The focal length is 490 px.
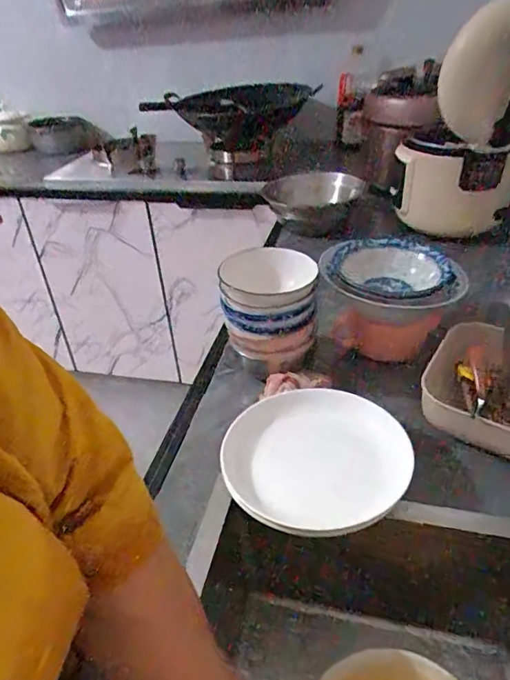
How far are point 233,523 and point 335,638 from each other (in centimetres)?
18.7

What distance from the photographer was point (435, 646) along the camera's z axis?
568mm

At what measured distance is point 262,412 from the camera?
60.7 cm

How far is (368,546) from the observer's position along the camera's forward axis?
0.567 meters

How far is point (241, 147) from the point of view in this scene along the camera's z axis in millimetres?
1297

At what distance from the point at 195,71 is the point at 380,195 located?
0.589 meters

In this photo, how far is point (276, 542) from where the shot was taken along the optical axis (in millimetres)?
610

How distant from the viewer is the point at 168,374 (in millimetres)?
1828

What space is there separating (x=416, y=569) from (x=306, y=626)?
6.60 inches

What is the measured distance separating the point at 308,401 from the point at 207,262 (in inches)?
34.82

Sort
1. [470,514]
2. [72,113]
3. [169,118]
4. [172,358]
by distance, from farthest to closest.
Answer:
[172,358] → [72,113] → [169,118] → [470,514]

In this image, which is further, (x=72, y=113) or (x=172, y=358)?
(x=172, y=358)

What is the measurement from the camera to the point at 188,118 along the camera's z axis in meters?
1.349

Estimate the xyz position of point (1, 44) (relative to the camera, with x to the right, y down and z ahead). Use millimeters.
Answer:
(-770, -895, 1485)

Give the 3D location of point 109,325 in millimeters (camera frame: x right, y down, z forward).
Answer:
(-494, -48, 1668)

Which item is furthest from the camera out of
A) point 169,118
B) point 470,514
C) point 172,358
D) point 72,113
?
point 172,358

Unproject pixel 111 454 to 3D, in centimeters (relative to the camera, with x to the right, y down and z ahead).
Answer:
(-9.5, 7.6, 32.6)

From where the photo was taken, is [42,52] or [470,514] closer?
[470,514]

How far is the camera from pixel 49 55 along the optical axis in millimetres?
1472

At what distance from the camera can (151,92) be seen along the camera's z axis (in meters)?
1.375

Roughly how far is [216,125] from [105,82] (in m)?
0.405

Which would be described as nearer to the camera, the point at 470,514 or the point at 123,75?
the point at 470,514

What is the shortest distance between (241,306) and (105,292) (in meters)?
1.081
